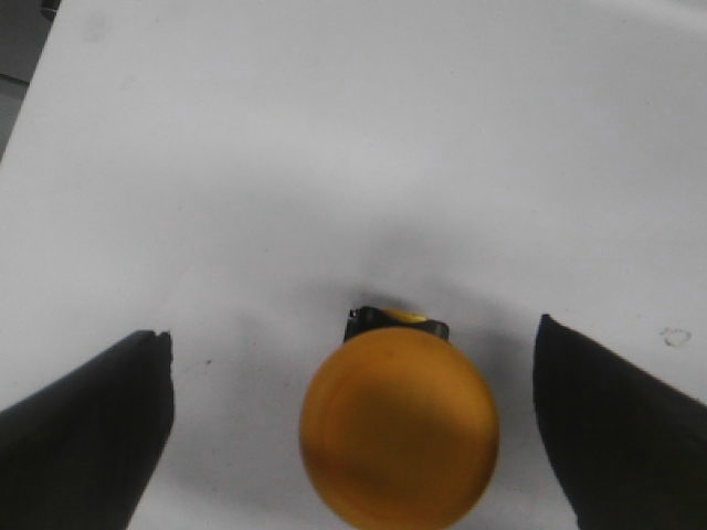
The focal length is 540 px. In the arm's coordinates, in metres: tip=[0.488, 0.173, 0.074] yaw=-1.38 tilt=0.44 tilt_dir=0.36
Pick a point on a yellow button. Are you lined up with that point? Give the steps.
Yellow button: at (399, 424)
Going straight down, the gripper lands at: (352, 397)
Error right in the image ≈ 0.010 m
Error up in the image ≈ -0.002 m
Image right, in the arm's axes = (cos(yaw), sin(yaw)) = (cos(-1.38), sin(-1.38)) = (0.190, -0.982)
Image up, in the arm's axes = (-sin(yaw), cos(yaw)) = (0.982, 0.190)
Move = error right · image right + error up · image up = 0.010 · (0.190, -0.982) + (-0.002) · (0.982, 0.190) = (0.000, -0.010) m
Target = tip + move = (0.488, 0.173) + (0.000, -0.010) = (0.488, 0.163) m
Distance to move = √(0.000² + (-0.010)²) = 0.010 m
Lined up (within 0.02 m)? 0.010 < 0.02, so yes
